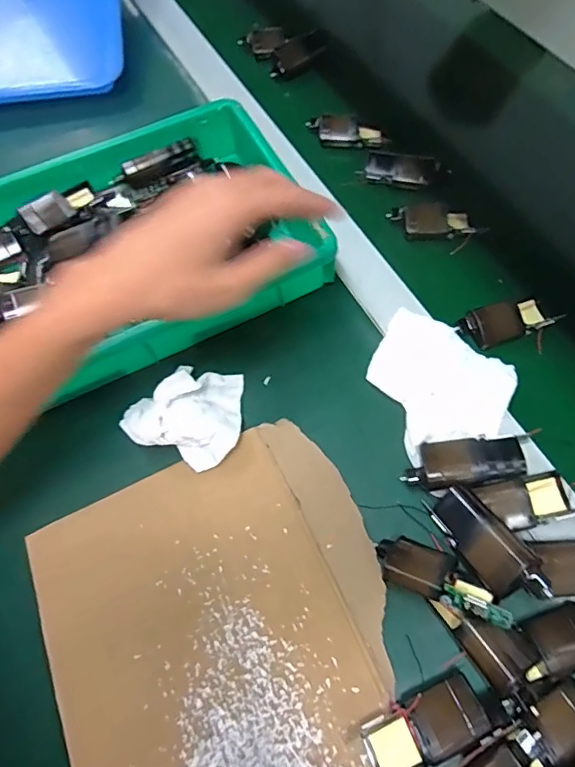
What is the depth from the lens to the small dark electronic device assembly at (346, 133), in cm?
58.7
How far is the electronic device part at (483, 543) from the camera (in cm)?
34.5
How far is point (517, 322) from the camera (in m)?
0.444
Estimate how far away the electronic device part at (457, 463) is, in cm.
38.9
